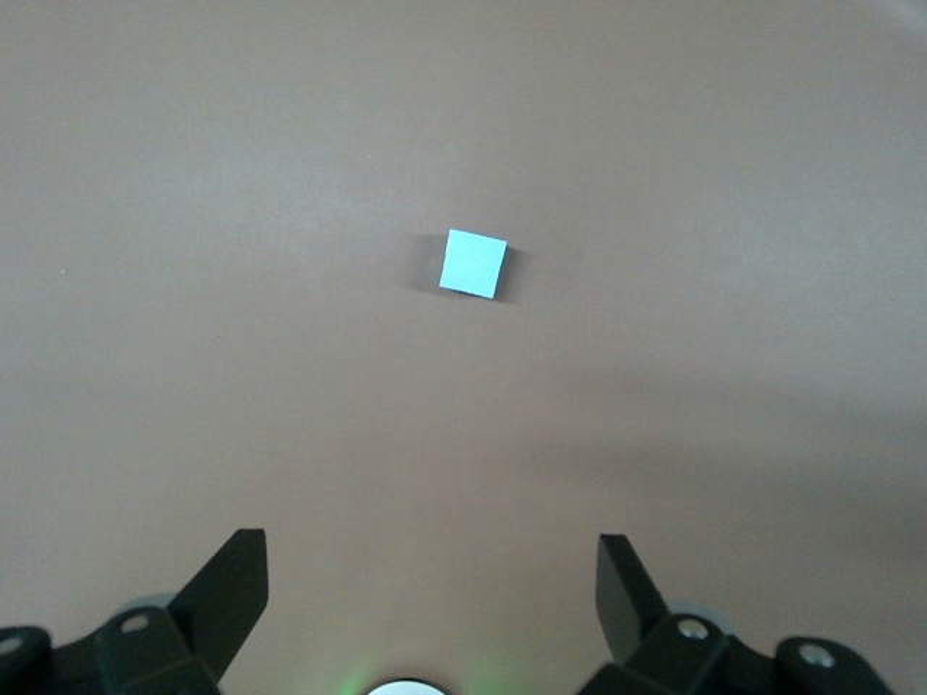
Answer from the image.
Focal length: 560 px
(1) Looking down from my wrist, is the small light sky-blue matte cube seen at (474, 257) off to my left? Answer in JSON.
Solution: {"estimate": false}
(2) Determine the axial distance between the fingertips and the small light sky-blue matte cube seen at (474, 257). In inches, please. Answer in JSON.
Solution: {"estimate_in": 16.5}
